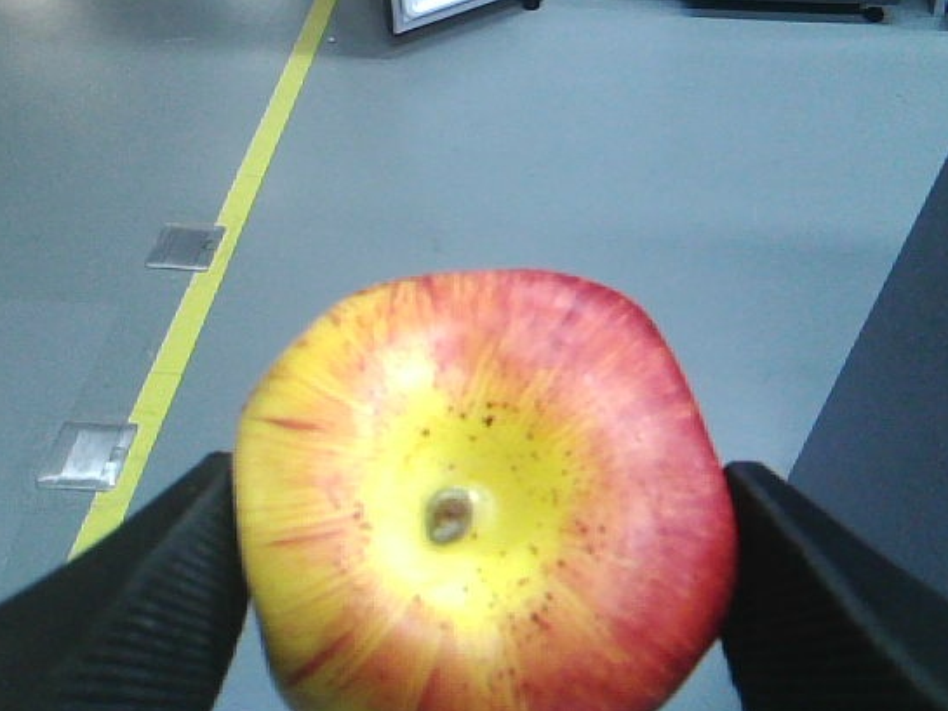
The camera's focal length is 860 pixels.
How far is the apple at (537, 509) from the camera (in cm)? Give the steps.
True span ≈ 6.0 cm
Edge pixels: (237, 509), (731, 509)
Span in the image = 731 − 237 = 494 px
Depth = focal length × true span ÷ span in the image = 860 × 6.0 ÷ 494 = 10.4 cm
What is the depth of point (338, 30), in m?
2.083
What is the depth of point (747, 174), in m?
1.701
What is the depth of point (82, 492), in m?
1.274
